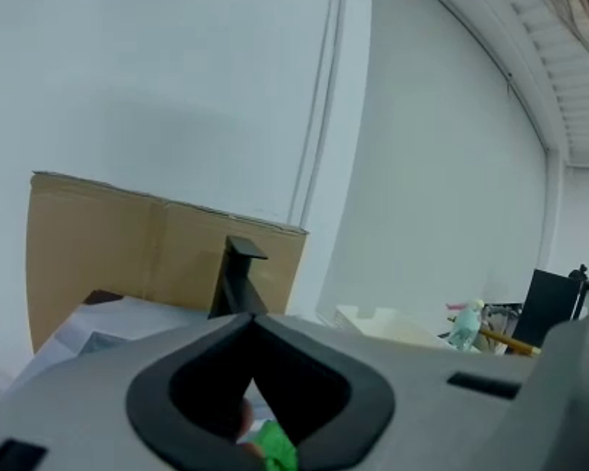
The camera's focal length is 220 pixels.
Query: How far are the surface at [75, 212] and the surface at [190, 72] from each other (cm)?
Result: 38.1 centimetres
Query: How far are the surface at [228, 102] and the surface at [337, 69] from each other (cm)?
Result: 29.2 centimetres
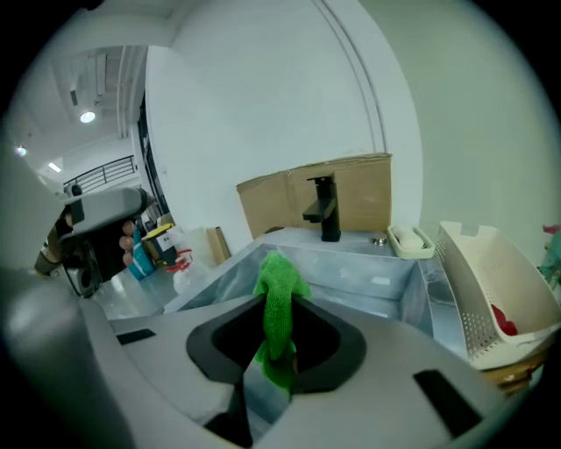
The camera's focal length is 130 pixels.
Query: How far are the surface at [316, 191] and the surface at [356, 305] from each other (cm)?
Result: 34.4 centimetres
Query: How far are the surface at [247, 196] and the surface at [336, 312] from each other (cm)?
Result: 59.0 centimetres
